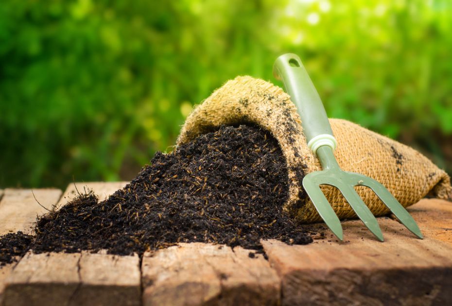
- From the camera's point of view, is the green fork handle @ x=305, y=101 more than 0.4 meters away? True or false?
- True.
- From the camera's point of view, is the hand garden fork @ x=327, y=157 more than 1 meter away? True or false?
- False.
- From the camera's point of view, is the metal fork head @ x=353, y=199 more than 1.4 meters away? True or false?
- False.
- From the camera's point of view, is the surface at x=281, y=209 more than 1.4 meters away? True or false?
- False.
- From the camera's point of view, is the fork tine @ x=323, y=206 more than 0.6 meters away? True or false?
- True.
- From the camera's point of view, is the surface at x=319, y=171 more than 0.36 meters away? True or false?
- True.
